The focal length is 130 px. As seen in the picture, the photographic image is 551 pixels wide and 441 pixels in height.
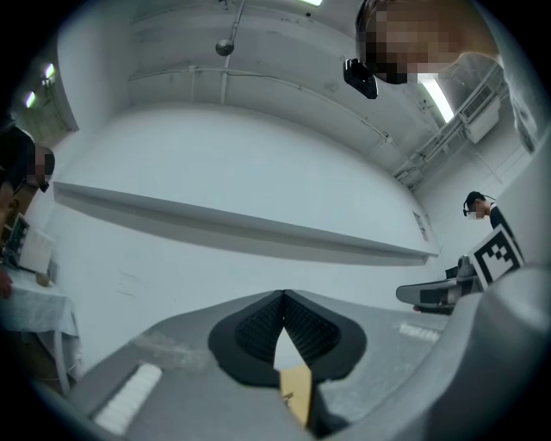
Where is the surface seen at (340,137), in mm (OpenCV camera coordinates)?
(915, -1245, 1606)

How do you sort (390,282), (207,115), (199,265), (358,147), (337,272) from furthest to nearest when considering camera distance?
(358,147), (207,115), (390,282), (337,272), (199,265)

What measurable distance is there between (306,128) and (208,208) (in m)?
1.697

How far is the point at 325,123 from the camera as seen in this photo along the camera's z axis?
57.86 inches

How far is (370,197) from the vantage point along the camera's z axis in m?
1.169

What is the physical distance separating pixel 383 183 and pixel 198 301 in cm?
238.8

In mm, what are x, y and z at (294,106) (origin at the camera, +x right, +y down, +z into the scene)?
(200, -1467, 1320)

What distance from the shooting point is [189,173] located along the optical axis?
66.1cm

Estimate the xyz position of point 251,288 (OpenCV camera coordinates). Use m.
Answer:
(-0.138, 0.351, 0.628)

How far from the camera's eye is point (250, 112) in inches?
52.24

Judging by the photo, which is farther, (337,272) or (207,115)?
(207,115)

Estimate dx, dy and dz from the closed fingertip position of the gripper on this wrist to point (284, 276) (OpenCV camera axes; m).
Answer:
(0.029, 0.258, 0.603)

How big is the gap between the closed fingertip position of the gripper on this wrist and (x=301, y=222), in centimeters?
63.2

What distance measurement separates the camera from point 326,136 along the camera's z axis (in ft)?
5.316

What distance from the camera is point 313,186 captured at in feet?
3.048

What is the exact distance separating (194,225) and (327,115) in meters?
1.952

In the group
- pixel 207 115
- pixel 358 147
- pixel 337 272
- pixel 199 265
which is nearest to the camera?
pixel 199 265

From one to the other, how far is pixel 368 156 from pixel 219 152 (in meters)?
2.198

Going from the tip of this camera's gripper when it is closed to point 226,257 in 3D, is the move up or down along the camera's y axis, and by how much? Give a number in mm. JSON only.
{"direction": "down", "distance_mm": 142}

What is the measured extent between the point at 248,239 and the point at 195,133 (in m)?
0.986

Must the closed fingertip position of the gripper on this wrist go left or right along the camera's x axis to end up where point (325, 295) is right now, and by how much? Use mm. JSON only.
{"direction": "right", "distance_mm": 283}

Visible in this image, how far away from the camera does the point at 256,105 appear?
1322mm

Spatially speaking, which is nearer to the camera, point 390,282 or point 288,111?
point 390,282

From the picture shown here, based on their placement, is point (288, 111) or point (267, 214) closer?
point (267, 214)

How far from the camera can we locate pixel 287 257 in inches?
30.35

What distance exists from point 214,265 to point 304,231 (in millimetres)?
540

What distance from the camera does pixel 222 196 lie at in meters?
0.655
